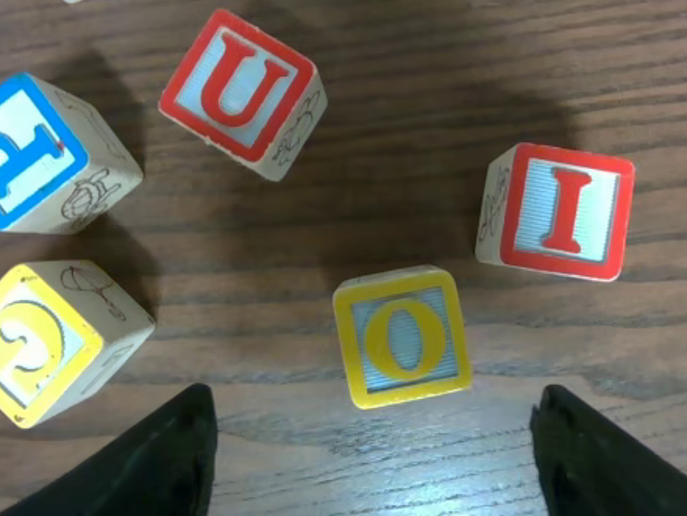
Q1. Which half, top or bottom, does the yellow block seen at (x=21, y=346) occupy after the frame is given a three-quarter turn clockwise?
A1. Bottom

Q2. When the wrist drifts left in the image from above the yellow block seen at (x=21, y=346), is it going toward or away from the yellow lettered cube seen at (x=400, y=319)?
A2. Away from

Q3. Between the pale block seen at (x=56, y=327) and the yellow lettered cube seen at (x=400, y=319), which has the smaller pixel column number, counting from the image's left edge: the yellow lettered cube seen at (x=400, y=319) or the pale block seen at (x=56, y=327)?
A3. The pale block

